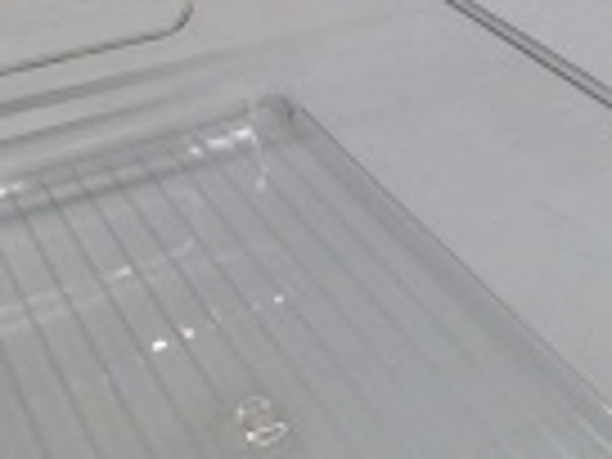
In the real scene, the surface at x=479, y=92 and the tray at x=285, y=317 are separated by 13.7 cm, point to point.
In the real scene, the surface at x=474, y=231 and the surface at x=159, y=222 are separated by 9.4 cm, point to point.
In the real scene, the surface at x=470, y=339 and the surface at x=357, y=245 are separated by 4.5 cm, point to point.
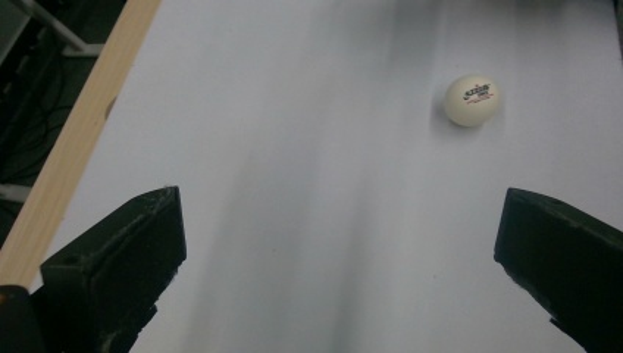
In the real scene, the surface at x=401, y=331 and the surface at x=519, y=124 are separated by 18.6 cm, point to point.
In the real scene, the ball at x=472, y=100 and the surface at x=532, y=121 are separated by 6.4 cm, point to point.
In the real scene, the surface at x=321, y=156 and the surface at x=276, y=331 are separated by 14.7 cm, point to point.
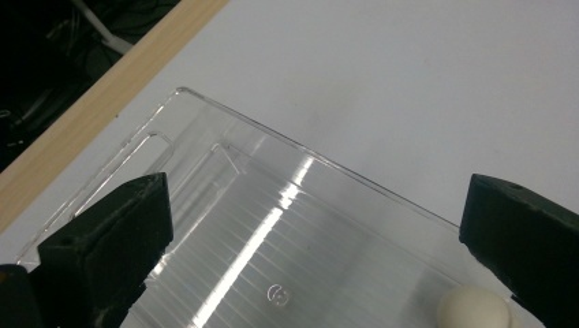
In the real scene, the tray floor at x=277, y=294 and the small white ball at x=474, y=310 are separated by 12.1 cm, point to point.
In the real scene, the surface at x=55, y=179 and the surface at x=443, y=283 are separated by 36.2 cm, point to point.
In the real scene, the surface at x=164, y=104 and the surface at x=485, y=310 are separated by 31.2 cm, point to point.
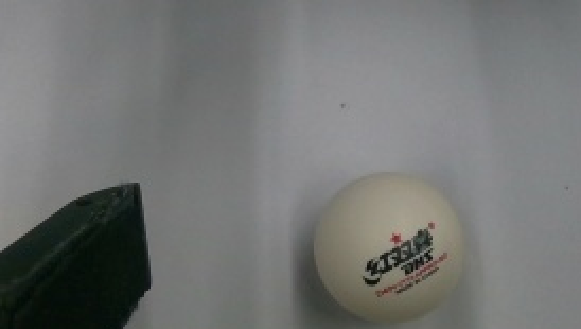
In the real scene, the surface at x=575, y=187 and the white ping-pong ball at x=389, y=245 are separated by 7.9 cm, point to point.
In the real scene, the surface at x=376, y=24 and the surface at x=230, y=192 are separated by 7.9 cm, point to point.
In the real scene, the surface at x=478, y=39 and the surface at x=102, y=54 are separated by 13.7 cm, point to point.
